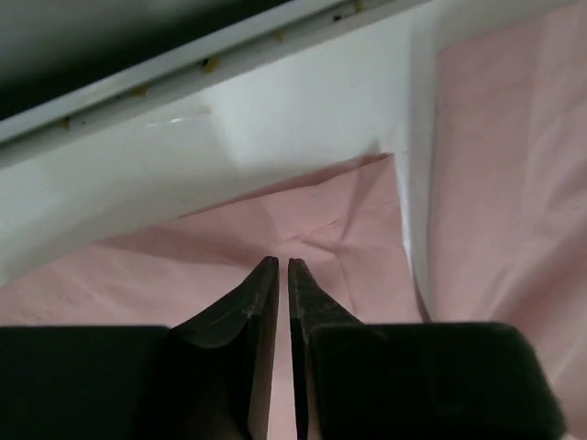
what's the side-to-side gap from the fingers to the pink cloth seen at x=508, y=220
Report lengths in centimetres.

12.1 right

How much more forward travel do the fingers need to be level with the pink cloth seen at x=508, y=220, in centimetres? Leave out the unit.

4.1

